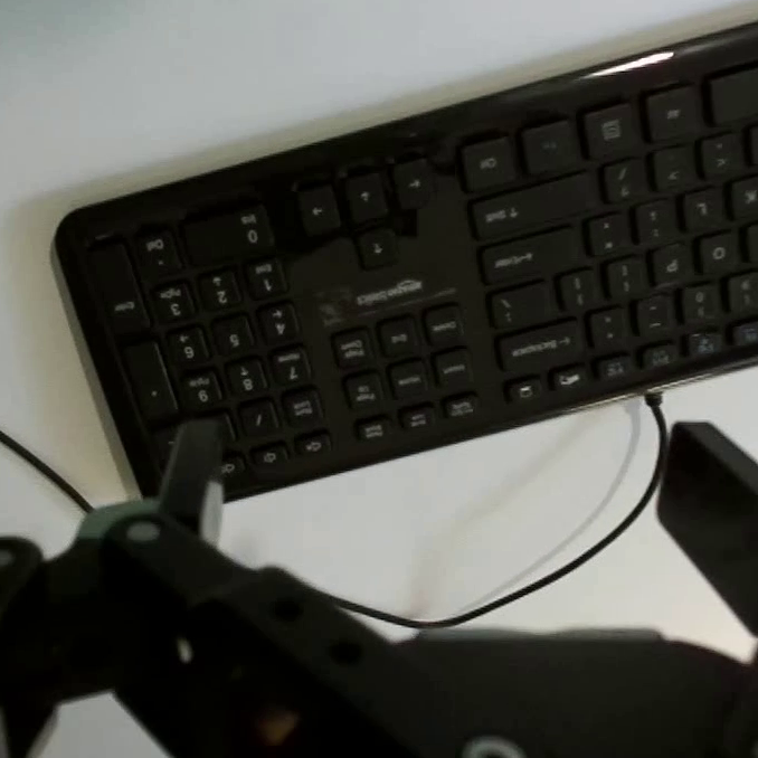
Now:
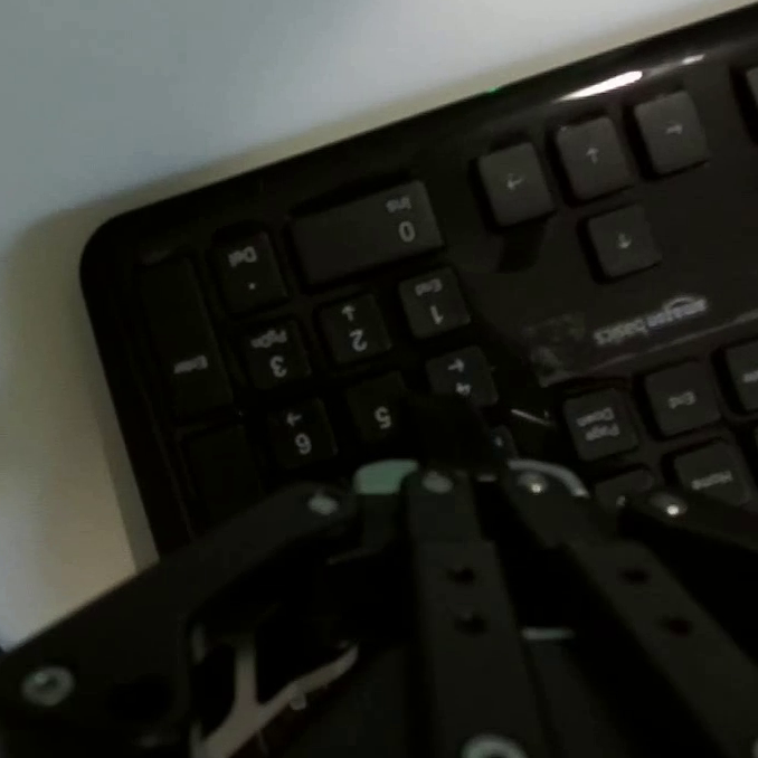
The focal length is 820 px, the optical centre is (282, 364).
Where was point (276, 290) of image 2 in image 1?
[175, 265]
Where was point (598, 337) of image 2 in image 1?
[359, 300]
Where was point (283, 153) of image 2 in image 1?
[183, 168]
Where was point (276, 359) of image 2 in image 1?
[174, 305]
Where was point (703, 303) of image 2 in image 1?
[419, 284]
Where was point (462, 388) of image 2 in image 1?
[279, 327]
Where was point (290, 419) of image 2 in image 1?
[182, 339]
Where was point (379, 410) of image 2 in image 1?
[232, 336]
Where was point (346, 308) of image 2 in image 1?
[215, 278]
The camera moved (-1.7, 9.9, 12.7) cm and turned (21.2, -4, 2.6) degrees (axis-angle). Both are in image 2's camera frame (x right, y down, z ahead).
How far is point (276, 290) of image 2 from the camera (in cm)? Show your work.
In image 1: (175, 265)
Lens distortion: small
Corrected for the turn = (175, 265) rotated by (-21.2, 4, -2.6) degrees = (234, 577)
Disparity in y = 577 - 290 = 287 px
Pixels from centre = 577 - 364 = 213 px
Depth = (focal length * move down - pixels from centre * move ahead) / disparity = (820 * 9.9 - 213 * 12.7) / 287 = (8118 - 2705.1) / 287 = 5412.9 / 287 = 18.9 cm
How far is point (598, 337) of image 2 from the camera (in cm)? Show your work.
In image 1: (359, 300)
Lens distortion: small
Corrected for the turn = (359, 300) rotated by (-21.2, 4, -2.6) degrees = (426, 606)
Disparity in y = 606 - 337 = 269 px
Pixels from centre = 606 - 364 = 242 px
Depth = (focal length * move down - pixels from centre * move ahead) / disparity = (820 * 9.9 - 242 * 12.7) / 269 = (8118 - 3073.4) / 269 = 5044.6 / 269 = 18.8 cm
